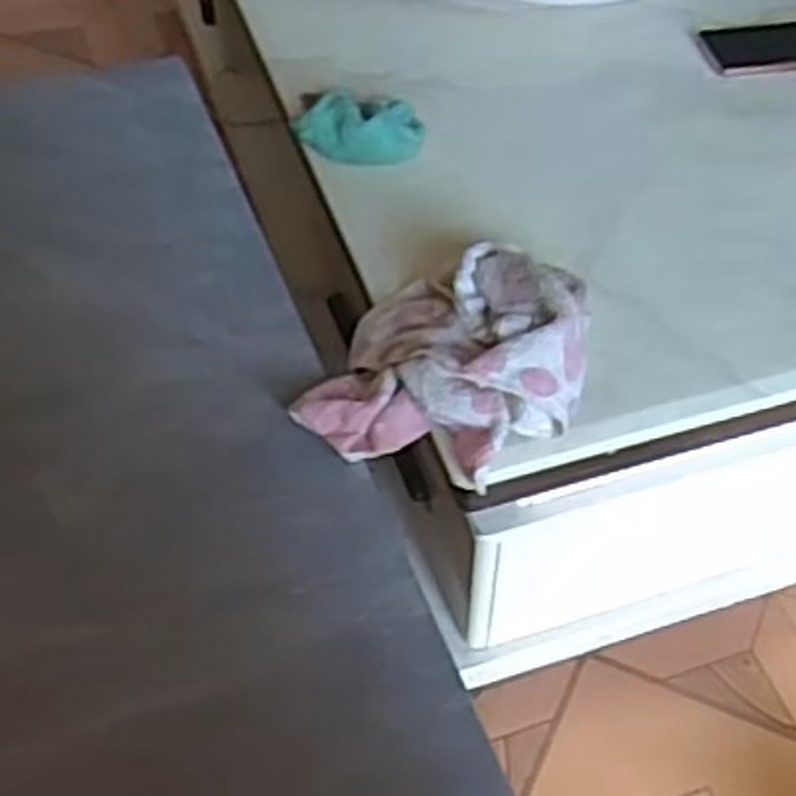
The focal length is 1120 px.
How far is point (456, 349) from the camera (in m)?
0.867
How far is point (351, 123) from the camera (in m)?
1.078
